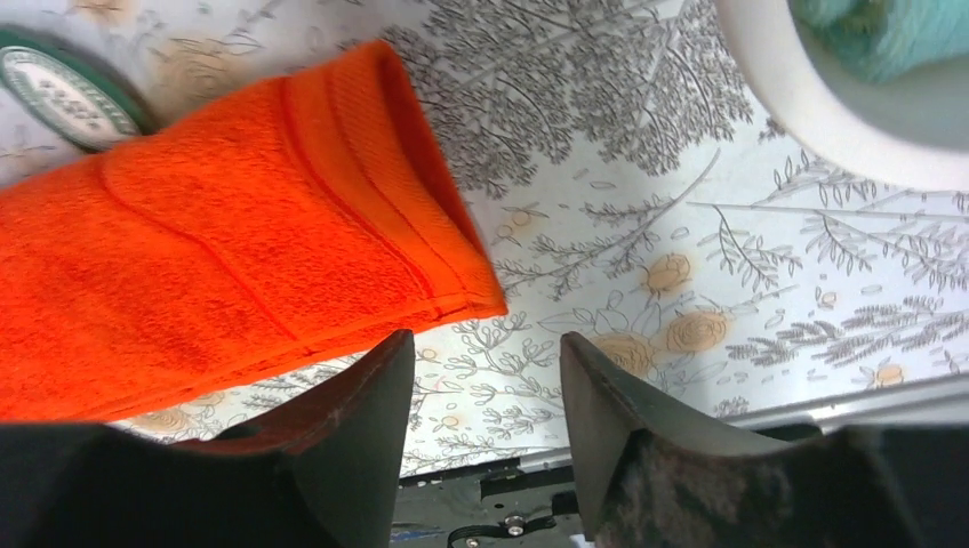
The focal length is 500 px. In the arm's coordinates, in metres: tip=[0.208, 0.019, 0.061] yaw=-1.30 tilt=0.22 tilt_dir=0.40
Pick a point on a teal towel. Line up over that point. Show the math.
Teal towel: pixel (886, 37)
Where the gripper would land: (492, 229)
Gap right in the picture ≈ 0.076 m
Gap up in the picture ≈ 0.085 m
Picture right, in the arm's axes = (cos(yaw), sin(yaw)) = (cos(-1.30), sin(-1.30)) = (0.267, -0.964)
Picture up, in the arm's axes = (-sin(yaw), cos(yaw)) = (0.964, 0.267)
Move = gap right * picture right + gap up * picture up = 0.076 * (0.267, -0.964) + 0.085 * (0.964, 0.267) = (0.102, -0.051) m
Target = tip + move = (0.208, 0.019) + (0.102, -0.051) = (0.310, -0.032) m
Length of the move = sqrt(0.102^2 + (-0.051)^2) = 0.114 m
Already lined up (within 0.02 m)? 0.114 >= 0.02, so no
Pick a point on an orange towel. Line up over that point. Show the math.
Orange towel: pixel (219, 256)
Where the gripper would land: (492, 229)
Gap right in the picture ≈ -0.108 m
Gap up in the picture ≈ -0.007 m
Picture right, in the arm's axes = (cos(yaw), sin(yaw)) = (cos(-1.30), sin(-1.30)) = (0.267, -0.964)
Picture up, in the arm's axes = (-sin(yaw), cos(yaw)) = (0.964, 0.267)
Move = gap right * picture right + gap up * picture up = -0.108 * (0.267, -0.964) + (-0.007) * (0.964, 0.267) = (-0.036, 0.102) m
Target = tip + move = (0.208, 0.019) + (-0.036, 0.102) = (0.172, 0.121) m
Length of the move = sqrt((-0.036)^2 + 0.102^2) = 0.108 m
Already lined up (within 0.02 m)? 0.108 >= 0.02, so no
